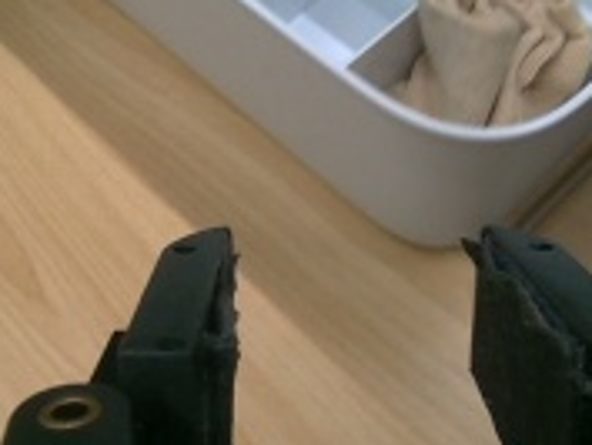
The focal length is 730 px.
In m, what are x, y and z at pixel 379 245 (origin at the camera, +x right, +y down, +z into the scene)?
(0.029, 0.008, 0.252)

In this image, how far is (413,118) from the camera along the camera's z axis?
179 millimetres

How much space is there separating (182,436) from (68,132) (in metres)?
0.23

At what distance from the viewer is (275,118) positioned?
24.9 cm

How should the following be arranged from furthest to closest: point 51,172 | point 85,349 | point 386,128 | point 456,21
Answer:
point 51,172 → point 85,349 → point 456,21 → point 386,128

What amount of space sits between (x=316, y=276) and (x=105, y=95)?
11.3 centimetres

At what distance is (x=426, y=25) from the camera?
22.6 centimetres

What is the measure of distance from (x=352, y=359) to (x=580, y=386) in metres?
0.17

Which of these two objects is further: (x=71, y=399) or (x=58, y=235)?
(x=58, y=235)

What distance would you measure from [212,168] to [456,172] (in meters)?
0.10

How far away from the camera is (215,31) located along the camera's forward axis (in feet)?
0.76

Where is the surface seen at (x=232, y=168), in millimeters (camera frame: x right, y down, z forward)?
(-23, -20, 269)

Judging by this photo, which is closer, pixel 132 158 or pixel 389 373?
pixel 389 373

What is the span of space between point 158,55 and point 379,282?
0.13 metres

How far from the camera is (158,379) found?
7.1 centimetres

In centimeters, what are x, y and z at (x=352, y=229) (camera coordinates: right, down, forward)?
(2.0, 0.2, 25.5)

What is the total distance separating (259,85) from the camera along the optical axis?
23.7 centimetres

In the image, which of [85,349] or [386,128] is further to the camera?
[85,349]

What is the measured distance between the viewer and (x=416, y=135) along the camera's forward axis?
183mm

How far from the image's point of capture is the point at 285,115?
23.7 centimetres

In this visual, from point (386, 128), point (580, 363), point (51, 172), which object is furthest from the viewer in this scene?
point (51, 172)

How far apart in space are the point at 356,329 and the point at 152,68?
5.27 inches

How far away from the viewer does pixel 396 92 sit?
24.6cm
